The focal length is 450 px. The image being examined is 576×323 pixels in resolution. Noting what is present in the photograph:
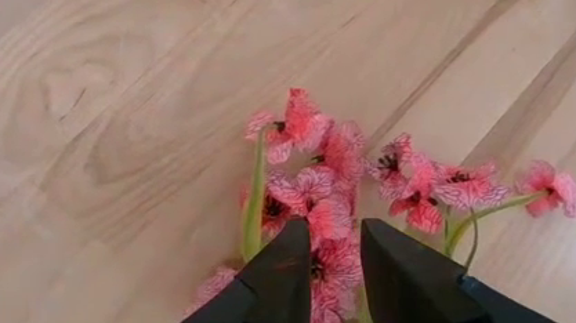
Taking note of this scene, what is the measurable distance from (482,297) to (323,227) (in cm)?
9.8

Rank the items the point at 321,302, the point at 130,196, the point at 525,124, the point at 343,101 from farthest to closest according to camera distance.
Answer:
the point at 525,124, the point at 343,101, the point at 130,196, the point at 321,302

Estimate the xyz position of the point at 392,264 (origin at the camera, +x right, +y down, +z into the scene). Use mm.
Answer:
(19, 18, 79)

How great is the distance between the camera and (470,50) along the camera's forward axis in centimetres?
23.5

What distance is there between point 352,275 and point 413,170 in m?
0.051

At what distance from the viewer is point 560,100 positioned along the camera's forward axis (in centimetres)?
25.4

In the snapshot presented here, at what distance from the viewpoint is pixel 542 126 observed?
0.823ft

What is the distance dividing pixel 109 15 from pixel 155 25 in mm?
18

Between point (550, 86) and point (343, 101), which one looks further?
point (550, 86)

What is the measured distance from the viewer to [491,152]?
24.2cm

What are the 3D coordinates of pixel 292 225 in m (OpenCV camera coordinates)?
(0.001, 0.014, 0.099)

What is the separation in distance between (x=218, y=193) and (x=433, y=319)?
0.488 ft

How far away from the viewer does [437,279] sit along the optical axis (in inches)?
2.82

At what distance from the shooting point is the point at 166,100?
19.4 centimetres

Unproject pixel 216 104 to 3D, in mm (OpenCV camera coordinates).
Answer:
(-32, -25, 200)

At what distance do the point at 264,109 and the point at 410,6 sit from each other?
9.3 cm

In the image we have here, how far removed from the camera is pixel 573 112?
25.7cm

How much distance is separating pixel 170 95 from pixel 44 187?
2.48 inches

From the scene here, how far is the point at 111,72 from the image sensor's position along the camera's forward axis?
187 millimetres

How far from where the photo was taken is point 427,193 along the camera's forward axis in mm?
185

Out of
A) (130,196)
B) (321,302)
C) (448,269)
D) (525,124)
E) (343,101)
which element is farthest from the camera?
(525,124)

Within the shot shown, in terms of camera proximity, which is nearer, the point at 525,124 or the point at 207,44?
the point at 207,44

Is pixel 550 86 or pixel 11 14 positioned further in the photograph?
pixel 550 86
